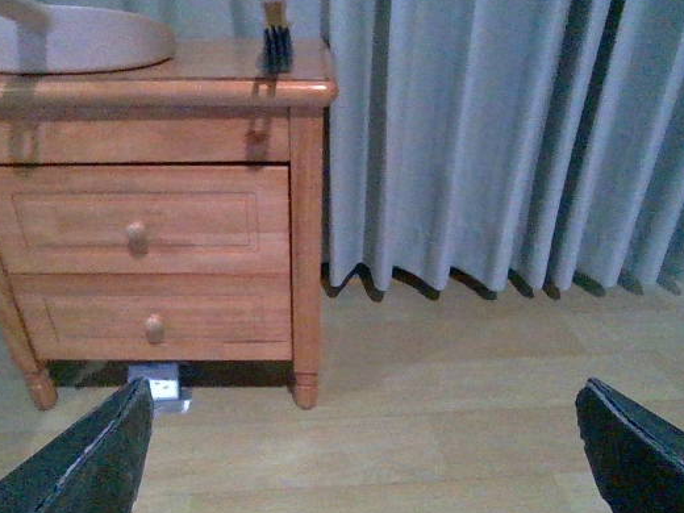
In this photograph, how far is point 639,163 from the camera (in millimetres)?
937

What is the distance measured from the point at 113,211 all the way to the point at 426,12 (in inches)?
22.91

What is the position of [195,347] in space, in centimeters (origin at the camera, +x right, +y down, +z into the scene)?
(-21.6, 13.5, 75.5)

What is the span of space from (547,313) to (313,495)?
660 mm

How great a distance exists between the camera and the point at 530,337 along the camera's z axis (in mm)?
1035

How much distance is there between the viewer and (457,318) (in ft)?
3.579

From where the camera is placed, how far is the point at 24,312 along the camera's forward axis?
0.710 m

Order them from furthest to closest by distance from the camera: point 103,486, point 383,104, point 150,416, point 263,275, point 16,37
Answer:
point 383,104, point 263,275, point 16,37, point 150,416, point 103,486

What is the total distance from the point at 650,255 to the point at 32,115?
1.070 meters

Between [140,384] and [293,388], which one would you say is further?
[293,388]

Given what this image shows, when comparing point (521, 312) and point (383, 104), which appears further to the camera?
point (521, 312)

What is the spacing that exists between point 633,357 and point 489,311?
275 mm

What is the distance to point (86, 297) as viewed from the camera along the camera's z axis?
704mm

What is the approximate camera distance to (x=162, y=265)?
2.229 ft

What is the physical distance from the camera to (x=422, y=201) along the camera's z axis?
3.261 feet

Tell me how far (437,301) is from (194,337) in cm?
58.1

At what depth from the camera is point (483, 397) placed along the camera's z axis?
0.881m

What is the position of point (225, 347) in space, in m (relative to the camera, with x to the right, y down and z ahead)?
(-0.172, 0.135, 0.760)

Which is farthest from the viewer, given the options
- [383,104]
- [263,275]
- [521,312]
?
[521,312]

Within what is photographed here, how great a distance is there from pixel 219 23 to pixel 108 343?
53.5 centimetres

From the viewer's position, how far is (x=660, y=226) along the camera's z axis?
101.3cm

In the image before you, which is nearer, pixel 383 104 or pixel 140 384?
pixel 140 384

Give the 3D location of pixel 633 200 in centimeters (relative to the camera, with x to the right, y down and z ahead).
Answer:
(52.0, -9.9, 96.1)
